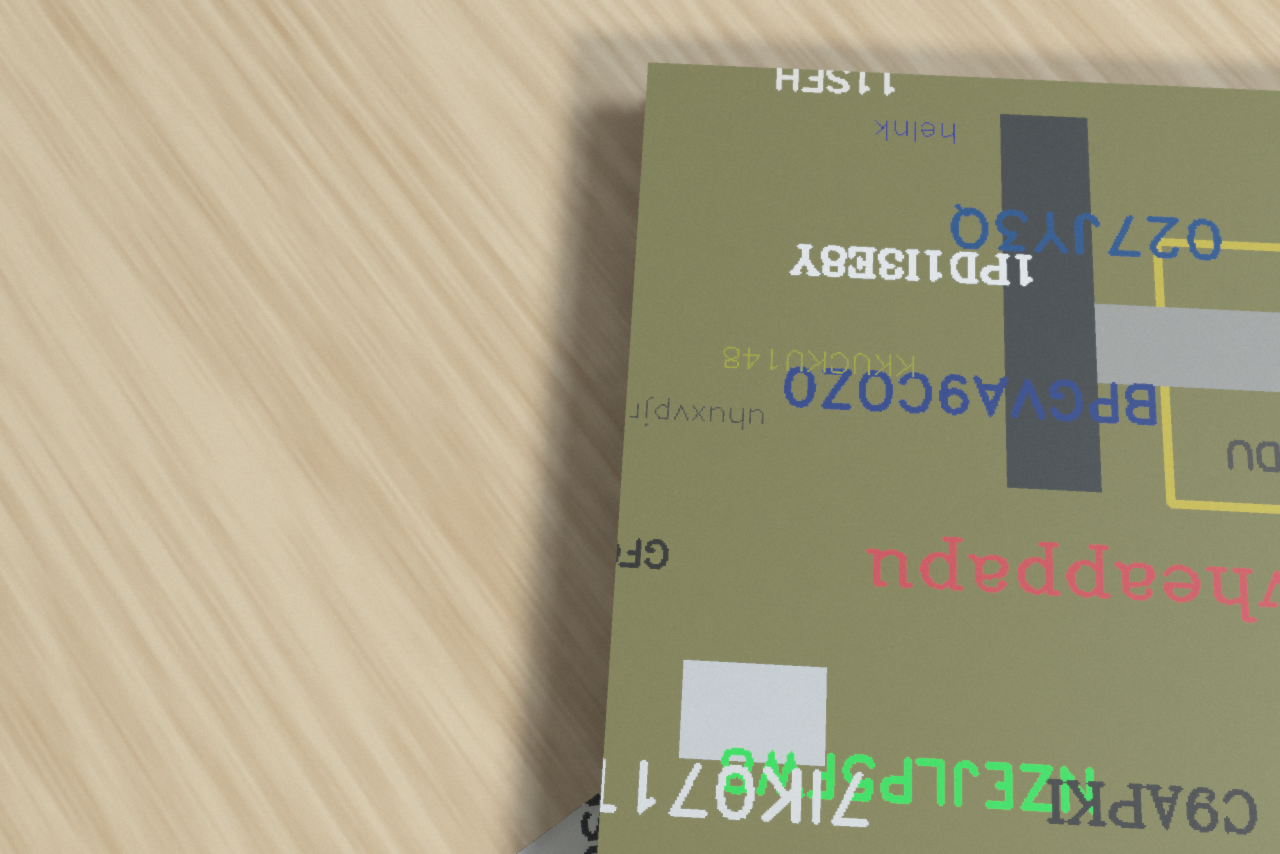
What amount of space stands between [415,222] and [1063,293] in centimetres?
11.4

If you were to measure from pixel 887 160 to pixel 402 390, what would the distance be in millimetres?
93

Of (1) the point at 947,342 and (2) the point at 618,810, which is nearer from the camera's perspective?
(2) the point at 618,810

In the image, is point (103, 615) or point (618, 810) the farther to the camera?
point (103, 615)

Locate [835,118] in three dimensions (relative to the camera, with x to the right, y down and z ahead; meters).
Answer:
(0.034, -0.054, 0.300)

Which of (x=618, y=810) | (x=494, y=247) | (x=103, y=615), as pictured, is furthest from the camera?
(x=494, y=247)

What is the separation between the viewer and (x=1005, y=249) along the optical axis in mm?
291

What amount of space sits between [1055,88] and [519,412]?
0.110 m

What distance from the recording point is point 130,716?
276mm

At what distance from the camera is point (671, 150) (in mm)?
298

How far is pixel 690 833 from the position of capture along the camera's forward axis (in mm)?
257

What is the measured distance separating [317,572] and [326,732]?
1.05 inches

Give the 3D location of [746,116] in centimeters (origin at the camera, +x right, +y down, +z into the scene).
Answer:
(1.9, -5.4, 30.0)

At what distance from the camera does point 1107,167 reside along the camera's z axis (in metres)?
0.296

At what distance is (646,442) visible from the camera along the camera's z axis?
0.279 meters

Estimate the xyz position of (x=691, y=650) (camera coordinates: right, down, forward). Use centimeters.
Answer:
(0.8, 3.5, 26.7)

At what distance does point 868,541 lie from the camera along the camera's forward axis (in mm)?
273

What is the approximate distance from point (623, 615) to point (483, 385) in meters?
0.052

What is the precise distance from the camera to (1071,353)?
0.932 ft

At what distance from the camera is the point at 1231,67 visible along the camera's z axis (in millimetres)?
317

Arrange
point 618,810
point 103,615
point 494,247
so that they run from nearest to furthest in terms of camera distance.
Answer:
1. point 618,810
2. point 103,615
3. point 494,247

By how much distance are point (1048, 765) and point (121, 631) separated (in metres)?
0.149
